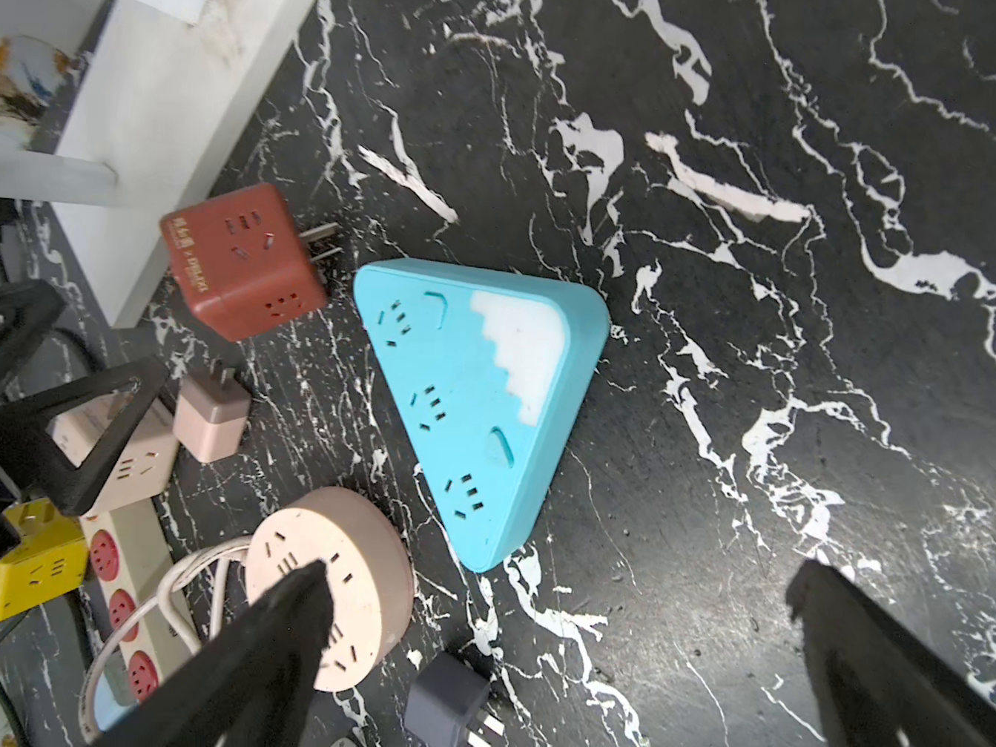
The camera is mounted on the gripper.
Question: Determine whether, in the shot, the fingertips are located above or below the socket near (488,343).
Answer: below

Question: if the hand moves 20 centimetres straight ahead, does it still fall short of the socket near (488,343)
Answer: nope

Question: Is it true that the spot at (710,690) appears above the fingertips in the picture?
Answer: nope

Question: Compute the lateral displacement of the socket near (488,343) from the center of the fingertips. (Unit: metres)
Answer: left: 0.034 metres

